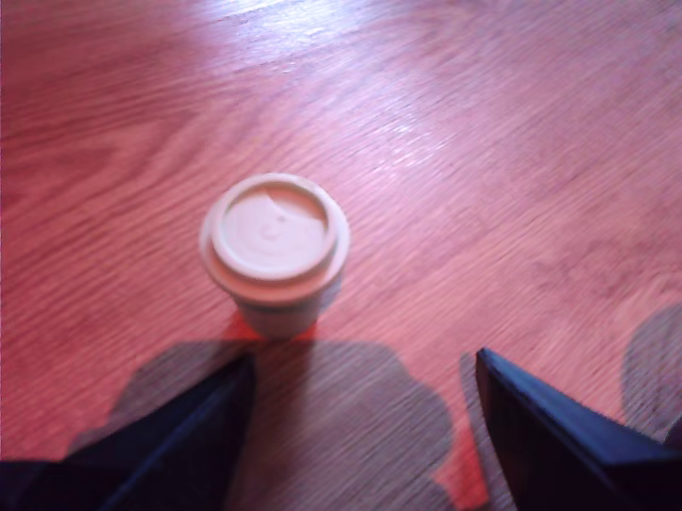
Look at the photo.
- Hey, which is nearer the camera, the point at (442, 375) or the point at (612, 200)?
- The point at (442, 375).
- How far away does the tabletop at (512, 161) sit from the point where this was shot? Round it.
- 19 cm.
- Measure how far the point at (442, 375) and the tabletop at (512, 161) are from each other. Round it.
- 10 cm.
